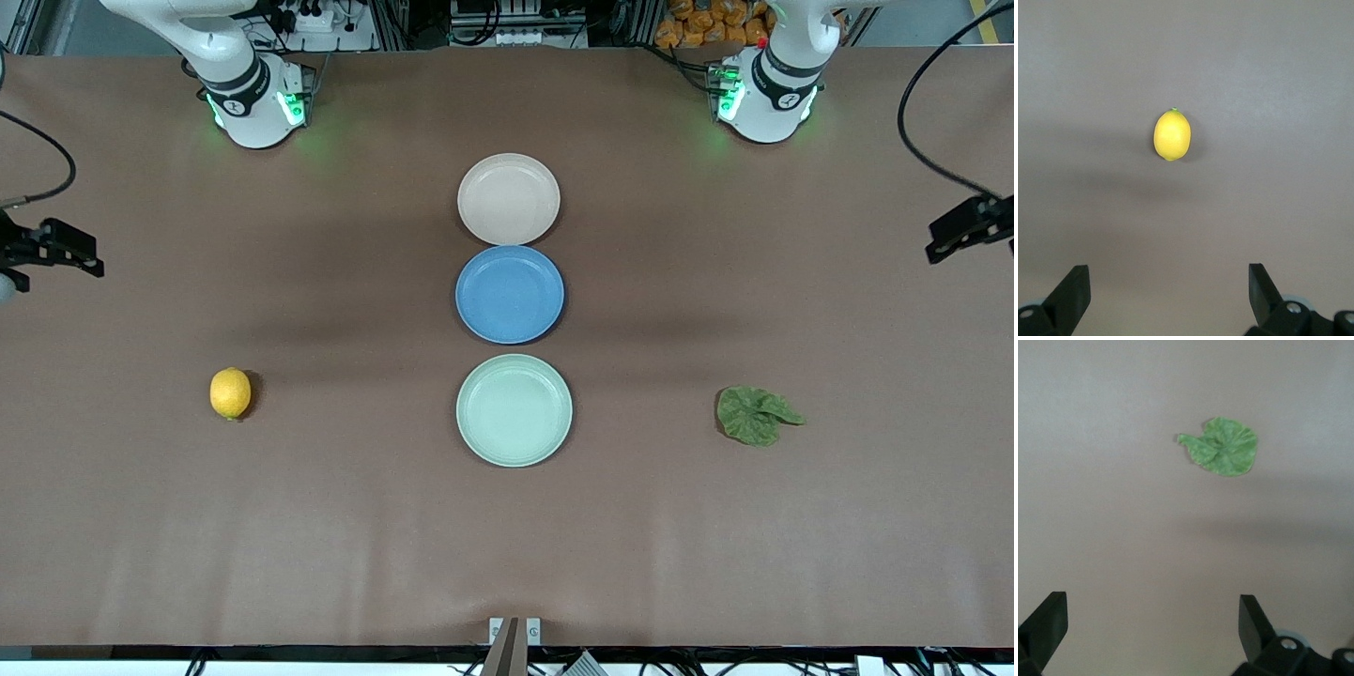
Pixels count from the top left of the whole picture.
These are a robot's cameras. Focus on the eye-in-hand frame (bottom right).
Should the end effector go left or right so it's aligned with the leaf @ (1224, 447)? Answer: That's right.
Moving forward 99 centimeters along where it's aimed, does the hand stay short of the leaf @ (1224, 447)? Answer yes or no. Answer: no
